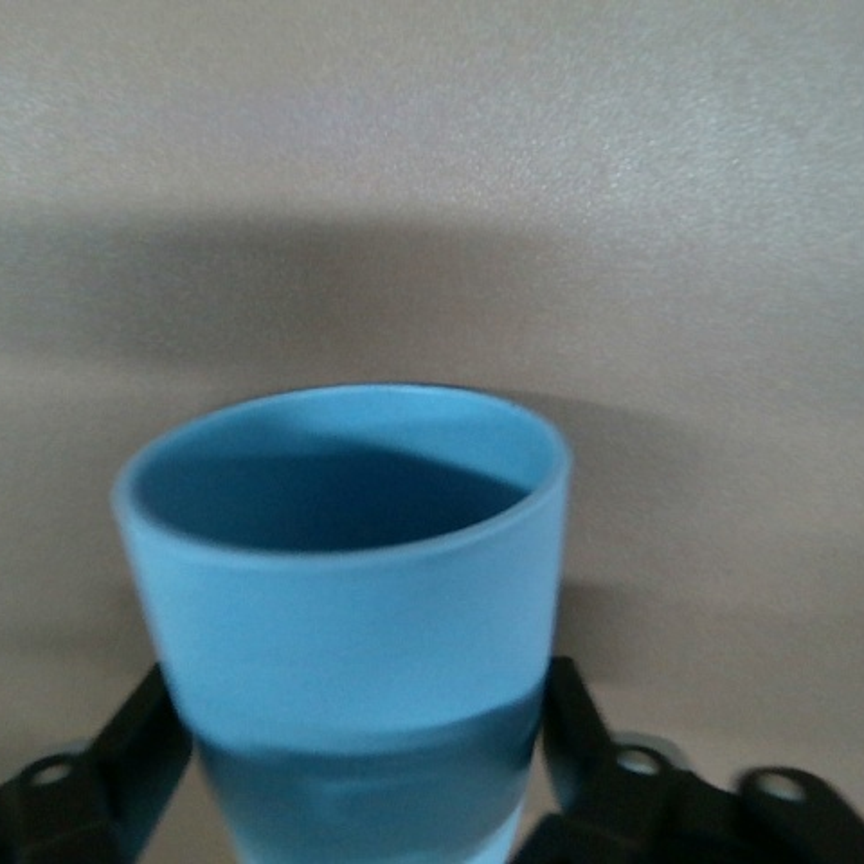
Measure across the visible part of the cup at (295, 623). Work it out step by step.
Actual span: about 7.3 cm
Edge pixels: (148, 623), (553, 623)
Apparent span = 553 - 148 = 405 px
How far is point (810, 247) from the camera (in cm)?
13.8
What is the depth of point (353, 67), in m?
0.136
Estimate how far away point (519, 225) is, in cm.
14.2
